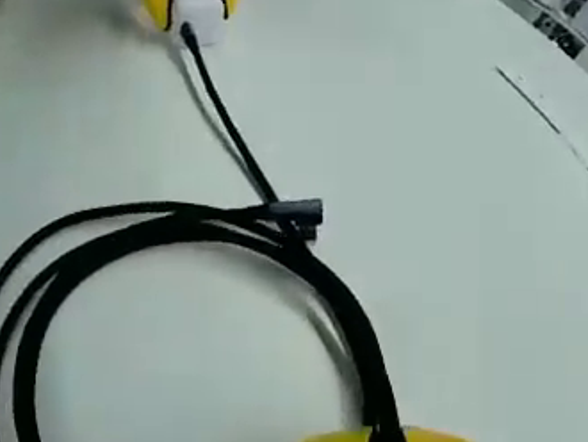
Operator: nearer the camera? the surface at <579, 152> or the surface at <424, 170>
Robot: The surface at <424, 170>
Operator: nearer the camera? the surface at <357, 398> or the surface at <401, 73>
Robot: The surface at <357, 398>
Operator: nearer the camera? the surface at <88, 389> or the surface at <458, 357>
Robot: The surface at <88, 389>
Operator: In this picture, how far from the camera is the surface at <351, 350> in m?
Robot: About 0.140 metres
